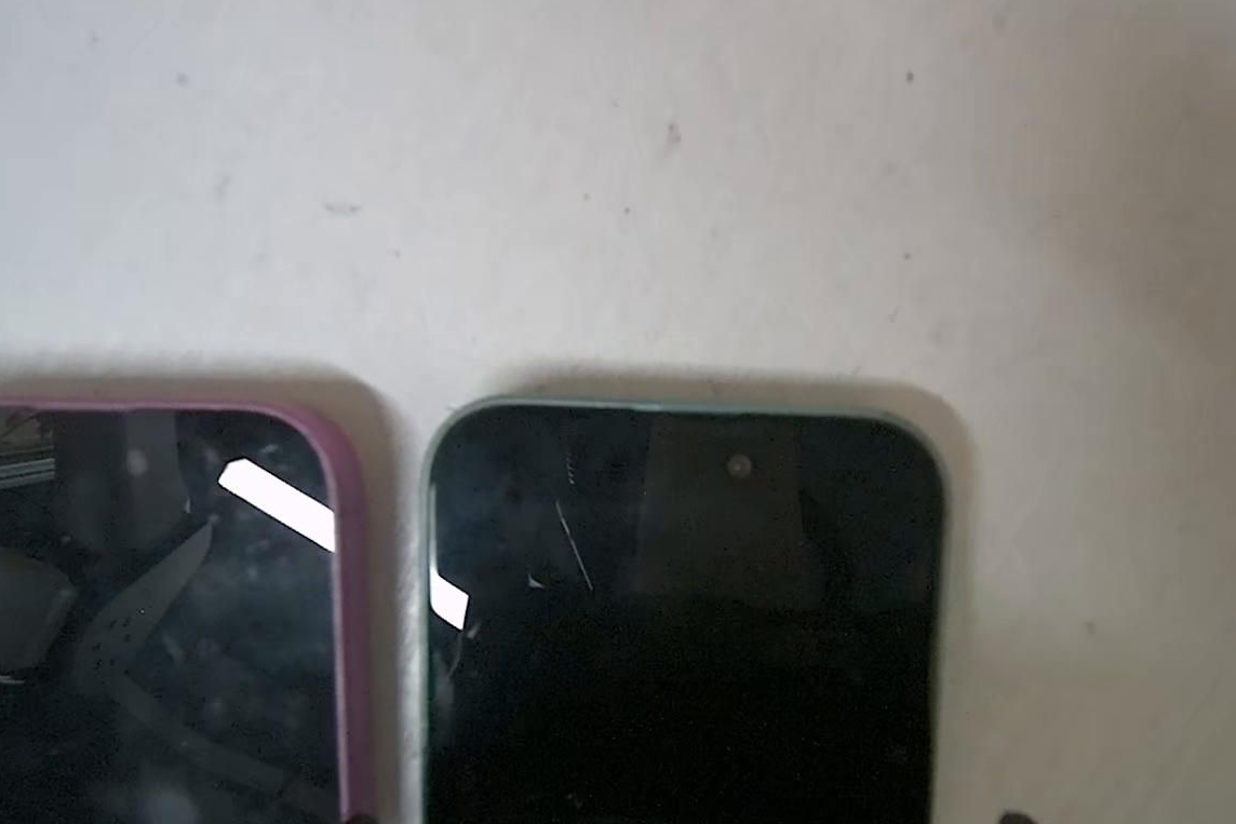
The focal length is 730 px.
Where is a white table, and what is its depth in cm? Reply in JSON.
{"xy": [639, 93], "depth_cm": 10.4}
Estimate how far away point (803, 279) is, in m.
0.11
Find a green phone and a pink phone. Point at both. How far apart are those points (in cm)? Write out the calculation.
Green phone: at (683, 710), depth ≈ 10.4 cm
Pink phone: at (98, 710), depth ≈ 10.4 cm
Difference in the image plane ≈ 8.4 cm
Depth difference = 10.4 − 10.4 = 0.0 cm
Straight-line distance = √(difference in the image plane² + depth difference²) = √(8.4² + 0.0²) = 8.4 cm
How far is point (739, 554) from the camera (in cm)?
10.3
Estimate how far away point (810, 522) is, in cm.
10.3
